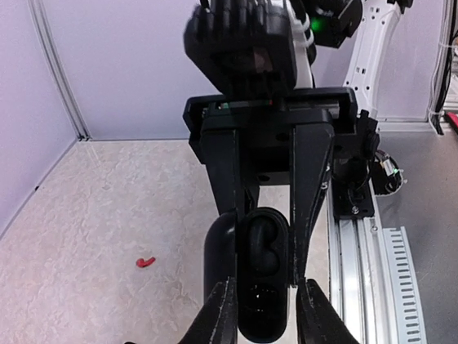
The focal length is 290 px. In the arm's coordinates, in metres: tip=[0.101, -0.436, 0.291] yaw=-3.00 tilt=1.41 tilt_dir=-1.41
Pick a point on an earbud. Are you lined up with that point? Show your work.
Earbud: at (263, 247)
Where the gripper would land, going straight down: (271, 320)
Error right in the picture: about -0.001 m
Error up in the picture: about 0.025 m
Picture right, in the arm's axes = (cos(yaw), sin(yaw)) = (cos(-3.00), sin(-3.00)) = (-0.990, -0.141)
Picture up, in the arm's axes = (-sin(yaw), cos(yaw)) = (0.141, -0.990)
Move = error right * picture right + error up * picture up = -0.001 * (-0.990, -0.141) + 0.025 * (0.141, -0.990) = (0.005, -0.025) m
Target = tip + move = (0.101, -0.436) + (0.005, -0.025) = (0.106, -0.461) m
Distance to move = sqrt(0.005^2 + (-0.025)^2) = 0.025 m
Lined up (within 0.02 m)? 0.025 >= 0.02, so no
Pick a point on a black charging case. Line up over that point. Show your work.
Black charging case: at (261, 294)
Where the gripper would land, going straight down: (271, 320)
Error right in the picture: about -0.004 m
Error up in the picture: about 0.011 m
Picture right, in the arm's axes = (cos(yaw), sin(yaw)) = (cos(-3.00), sin(-3.00)) = (-0.990, -0.141)
Picture up, in the arm's axes = (-sin(yaw), cos(yaw)) = (0.141, -0.990)
Move = error right * picture right + error up * picture up = -0.004 * (-0.990, -0.141) + 0.011 * (0.141, -0.990) = (0.006, -0.010) m
Target = tip + move = (0.101, -0.436) + (0.006, -0.010) = (0.107, -0.446) m
Distance to move = sqrt(0.006^2 + (-0.010)^2) = 0.012 m
Already lined up (within 0.02 m)? 0.012 < 0.02, so yes
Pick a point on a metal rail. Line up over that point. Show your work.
Metal rail: at (359, 263)
Where the gripper would land, going straight down: (271, 320)
Error right in the picture: about 0.118 m
Error up in the picture: about 0.170 m
Picture right, in the arm's axes = (cos(yaw), sin(yaw)) = (cos(-3.00), sin(-3.00)) = (-0.990, -0.141)
Picture up, in the arm's axes = (-sin(yaw), cos(yaw)) = (0.141, -0.990)
Move = error right * picture right + error up * picture up = 0.118 * (-0.990, -0.141) + 0.170 * (0.141, -0.990) = (-0.093, -0.185) m
Target = tip + move = (0.101, -0.436) + (-0.093, -0.185) = (0.008, -0.621) m
Distance to move = sqrt((-0.093)^2 + (-0.185)^2) = 0.207 m
Already lined up (within 0.02 m)? 0.207 >= 0.02, so no
